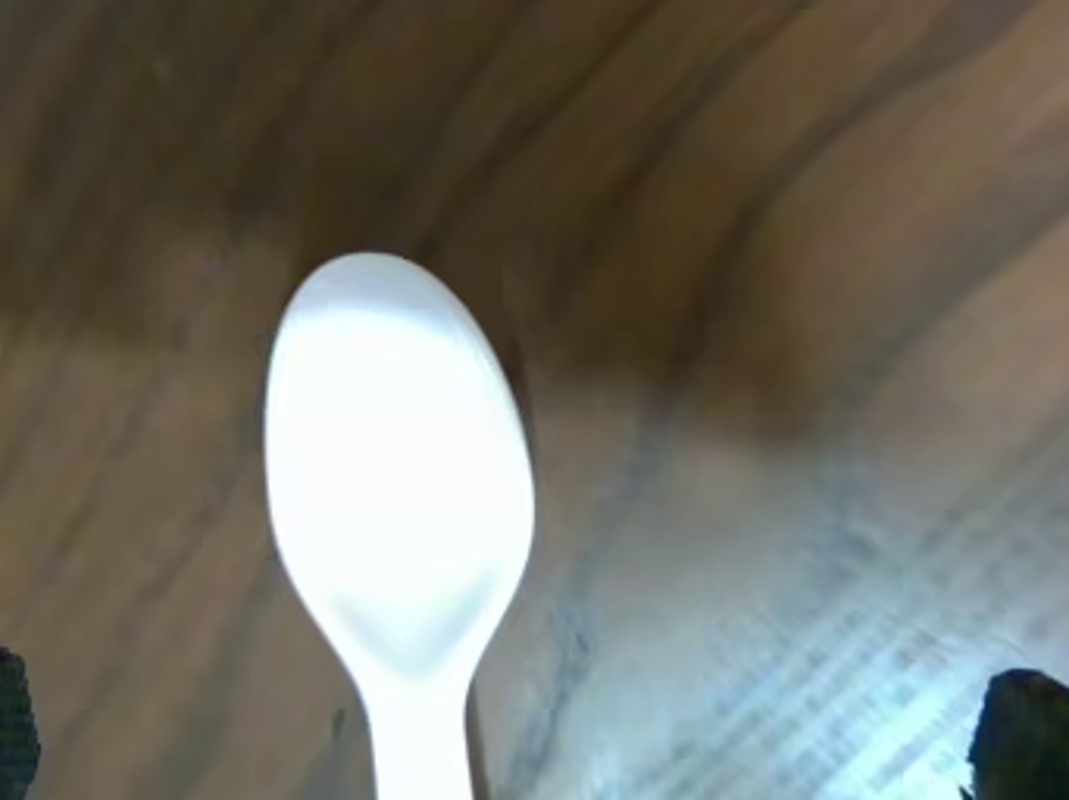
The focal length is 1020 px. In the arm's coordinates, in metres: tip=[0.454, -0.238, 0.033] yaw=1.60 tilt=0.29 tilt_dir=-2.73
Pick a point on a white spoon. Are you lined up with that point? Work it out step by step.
White spoon: pixel (395, 432)
Spot straight below the gripper: (526, 593)
Gap right in the picture ≈ -0.016 m
Gap up in the picture ≈ 0.021 m
Picture right, in the arm's axes = (cos(yaw), sin(yaw)) = (cos(1.60), sin(1.60)) = (-0.029, 1.000)
Picture up, in the arm's axes = (-sin(yaw), cos(yaw)) = (-1.000, -0.029)
Move = gap right × picture right + gap up × picture up = -0.016 × (-0.029, 1.000) + 0.021 × (-1.000, -0.029) = (-0.021, -0.017) m
Target = tip + move = (0.454, -0.238) + (-0.021, -0.017) = (0.433, -0.255) m
Distance to move = √((-0.021)² + (-0.017)²) = 0.027 m
Lined up (within 0.02 m)? 0.027 ≥ 0.02, so no
